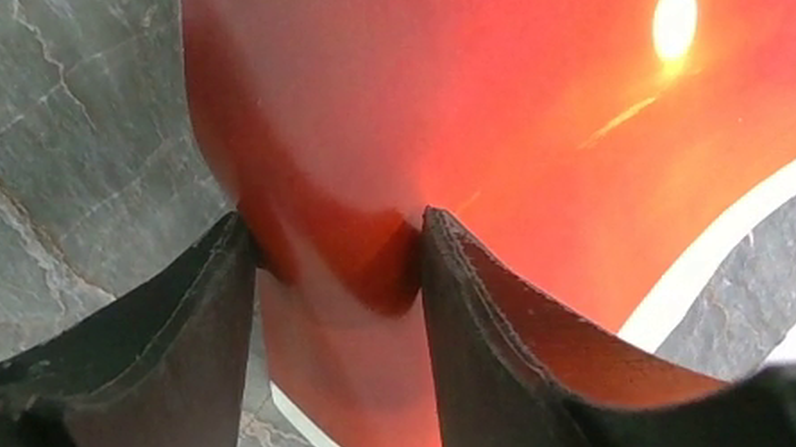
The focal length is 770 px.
Q: Estimate how far from the lens the white strip seen at (671, 297) is.
1. 0.49 metres
2. 0.18 metres
3. 0.11 metres
4. 0.30 metres
A: 4.
Q: What direction, left or right, puts the gripper in line with the white strip seen at (671, 297)?
1. right
2. left
A: 1.
